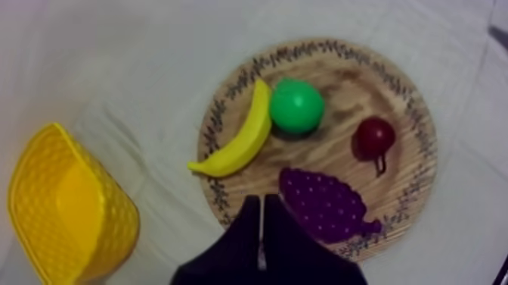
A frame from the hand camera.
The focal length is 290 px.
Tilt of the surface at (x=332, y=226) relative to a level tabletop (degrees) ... 15 degrees
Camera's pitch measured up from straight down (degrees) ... 21 degrees
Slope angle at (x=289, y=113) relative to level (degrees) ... 31 degrees
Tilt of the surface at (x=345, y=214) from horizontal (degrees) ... 9 degrees
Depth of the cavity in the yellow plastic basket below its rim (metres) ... 0.108 m
